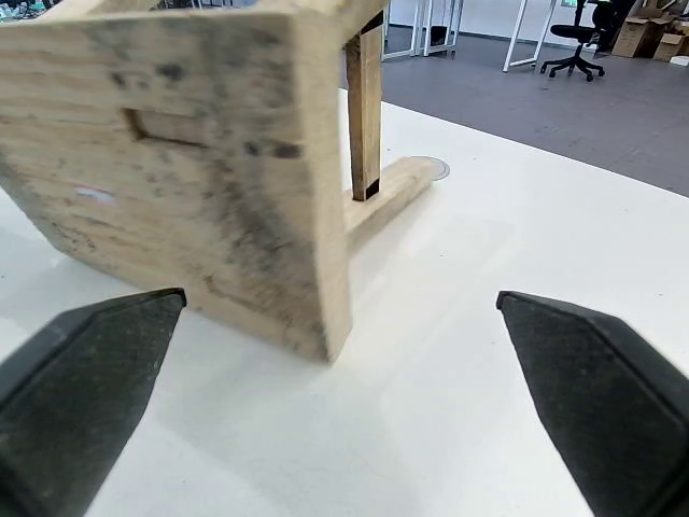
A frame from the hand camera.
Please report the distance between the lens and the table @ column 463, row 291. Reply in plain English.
Seen from the camera, the table @ column 463, row 291 lies at a depth of 21.2 cm.
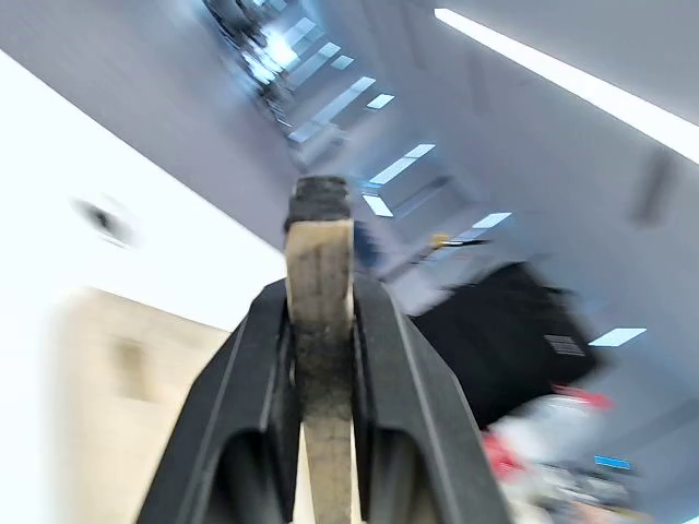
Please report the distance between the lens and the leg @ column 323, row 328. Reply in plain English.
Seen from the camera, the leg @ column 323, row 328 lies at a depth of 6.9 cm.
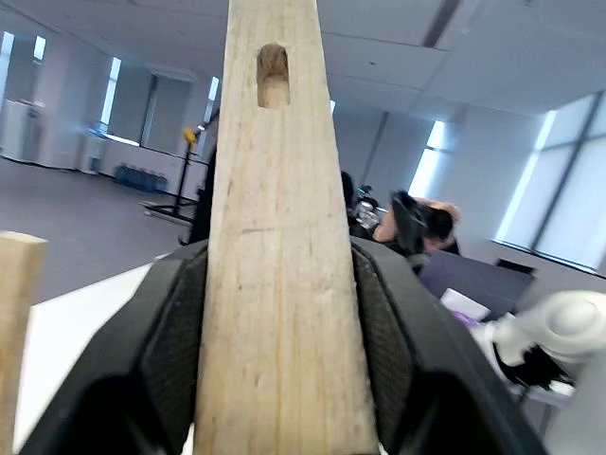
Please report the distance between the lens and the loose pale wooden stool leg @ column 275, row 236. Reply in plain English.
Seen from the camera, the loose pale wooden stool leg @ column 275, row 236 lies at a depth of 8.0 cm.
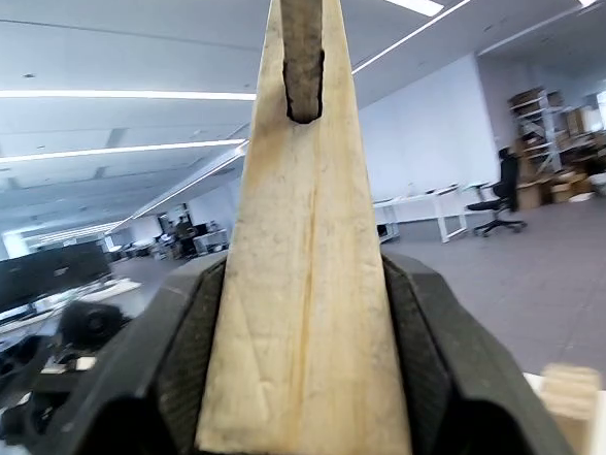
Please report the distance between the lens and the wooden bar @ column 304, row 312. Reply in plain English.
Seen from the camera, the wooden bar @ column 304, row 312 lies at a depth of 7.2 cm.
